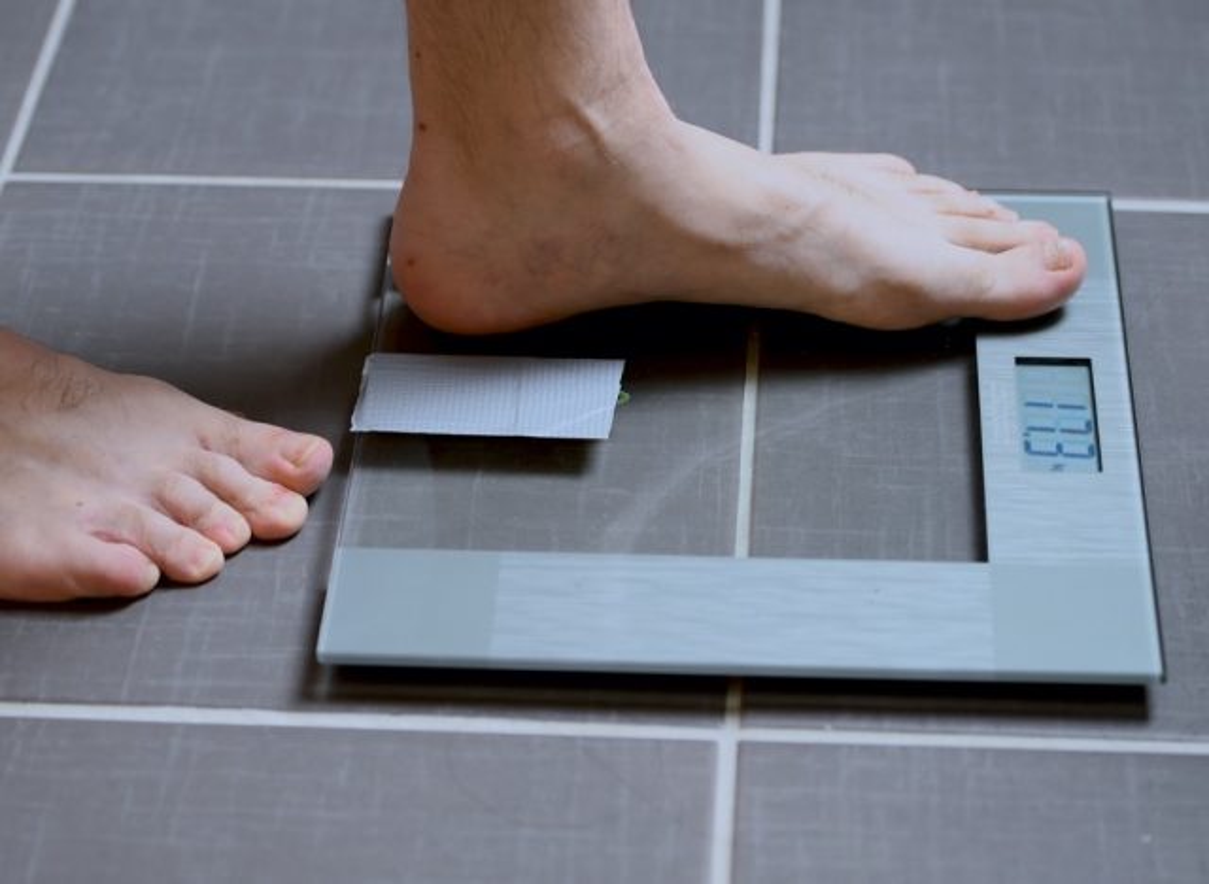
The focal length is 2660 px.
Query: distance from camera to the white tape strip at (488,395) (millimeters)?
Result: 1023 millimeters
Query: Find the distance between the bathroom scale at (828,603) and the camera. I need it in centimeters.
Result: 96 centimeters
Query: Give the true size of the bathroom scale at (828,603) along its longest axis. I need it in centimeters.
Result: 30 centimeters
